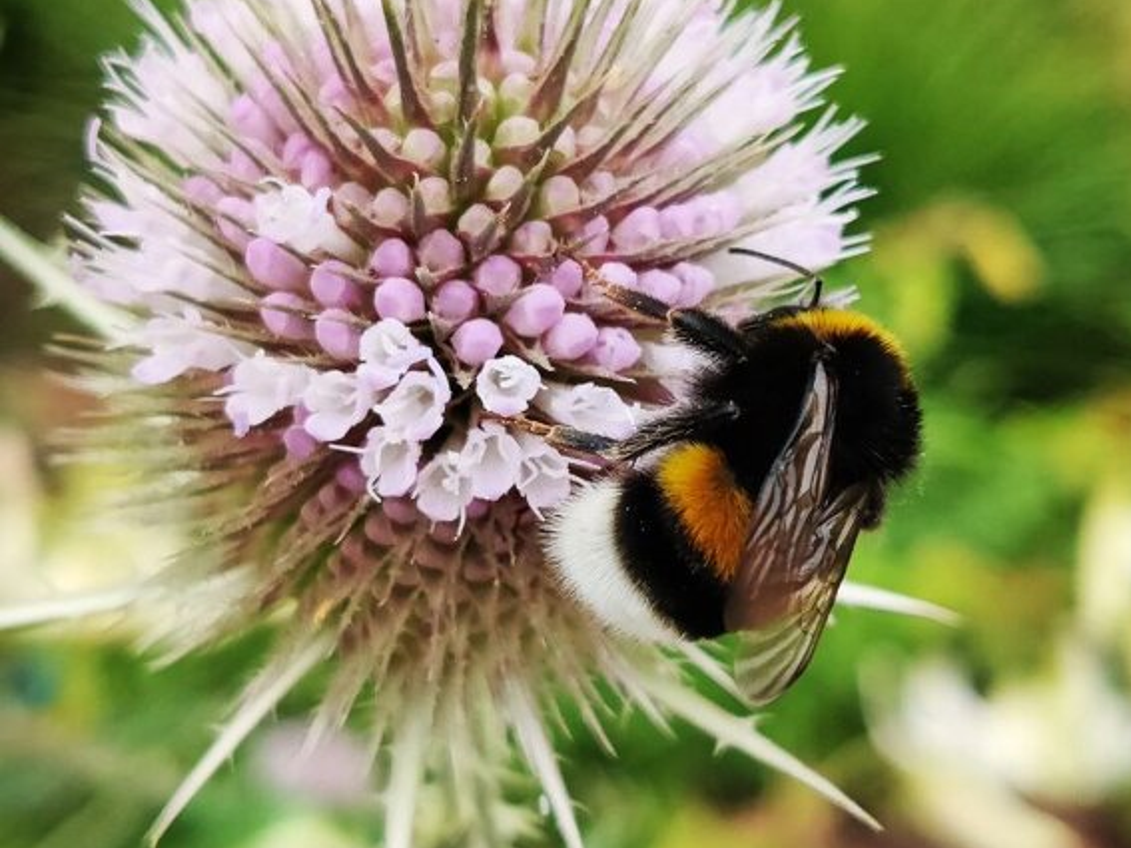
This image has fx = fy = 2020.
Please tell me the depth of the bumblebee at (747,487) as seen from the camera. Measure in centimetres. 8.7 cm
